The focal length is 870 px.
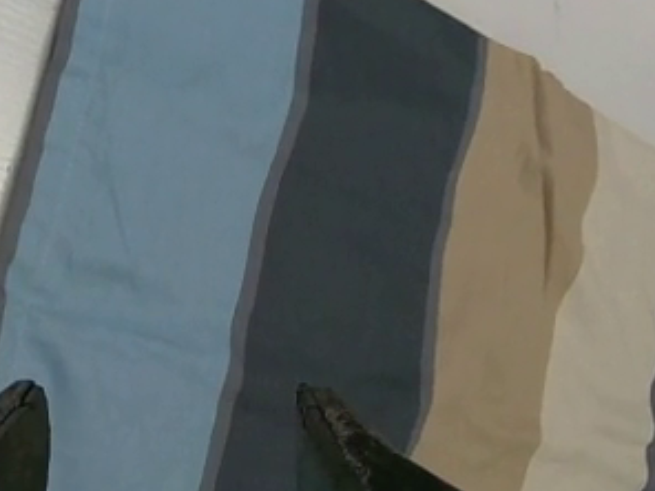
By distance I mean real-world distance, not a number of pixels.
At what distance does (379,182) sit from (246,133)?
8.2 centimetres

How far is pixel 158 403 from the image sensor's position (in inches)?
14.18

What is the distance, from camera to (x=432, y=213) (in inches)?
18.55

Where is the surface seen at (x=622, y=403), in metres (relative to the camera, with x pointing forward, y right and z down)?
(0.574, 0.185, 0.101)

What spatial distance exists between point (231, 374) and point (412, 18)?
21.6cm

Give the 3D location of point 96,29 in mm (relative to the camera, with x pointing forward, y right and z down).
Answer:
(357, -96, -90)

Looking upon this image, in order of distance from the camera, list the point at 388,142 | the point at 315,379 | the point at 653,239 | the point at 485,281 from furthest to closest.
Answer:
the point at 653,239 → the point at 485,281 → the point at 388,142 → the point at 315,379

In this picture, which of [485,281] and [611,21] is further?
[611,21]

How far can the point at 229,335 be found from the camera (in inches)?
15.19

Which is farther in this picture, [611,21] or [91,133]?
[611,21]

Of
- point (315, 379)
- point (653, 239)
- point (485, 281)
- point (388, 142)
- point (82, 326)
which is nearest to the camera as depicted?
point (82, 326)

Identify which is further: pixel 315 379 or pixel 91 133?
pixel 315 379

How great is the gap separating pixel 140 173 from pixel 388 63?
158mm

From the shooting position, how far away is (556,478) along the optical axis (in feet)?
1.72

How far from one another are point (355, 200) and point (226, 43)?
0.328 feet

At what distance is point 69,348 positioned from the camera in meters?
0.34

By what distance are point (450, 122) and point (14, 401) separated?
38.4 cm

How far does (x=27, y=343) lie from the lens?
12.84 inches

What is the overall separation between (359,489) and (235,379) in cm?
29.8

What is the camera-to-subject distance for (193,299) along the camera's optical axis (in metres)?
0.38

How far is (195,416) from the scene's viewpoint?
14.65 inches

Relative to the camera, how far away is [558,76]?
0.56m

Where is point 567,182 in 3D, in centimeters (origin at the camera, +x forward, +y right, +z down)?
(53.8, 13.9, -3.6)
